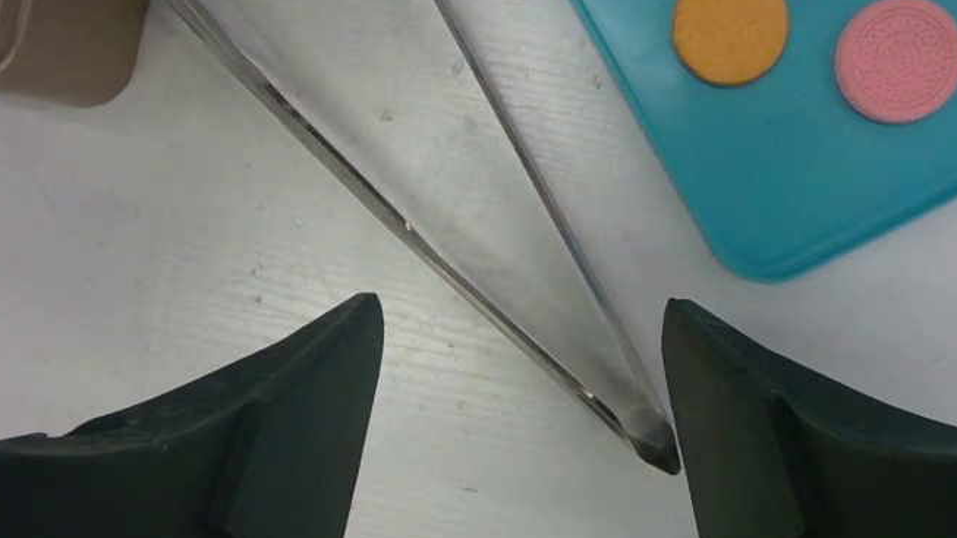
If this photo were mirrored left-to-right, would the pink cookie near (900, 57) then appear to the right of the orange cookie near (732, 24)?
No.
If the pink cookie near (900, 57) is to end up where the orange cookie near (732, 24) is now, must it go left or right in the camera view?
Left.
